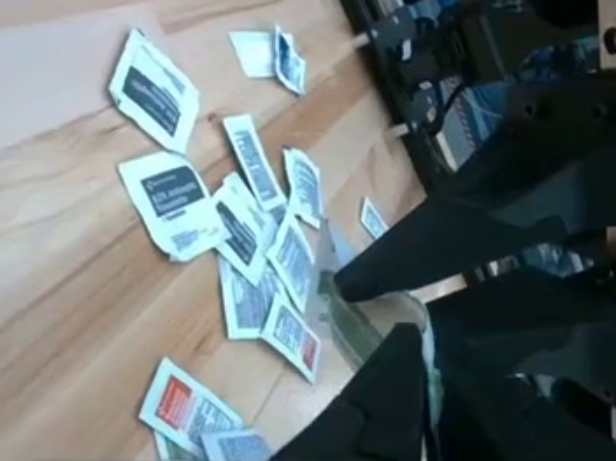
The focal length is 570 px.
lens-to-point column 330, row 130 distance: 501 millimetres
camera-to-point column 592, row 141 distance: 126 millimetres
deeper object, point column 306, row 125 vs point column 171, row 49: Point column 306, row 125
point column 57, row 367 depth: 228 millimetres
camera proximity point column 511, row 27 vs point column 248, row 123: Point column 248, row 123
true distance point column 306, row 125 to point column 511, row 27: 244 millimetres
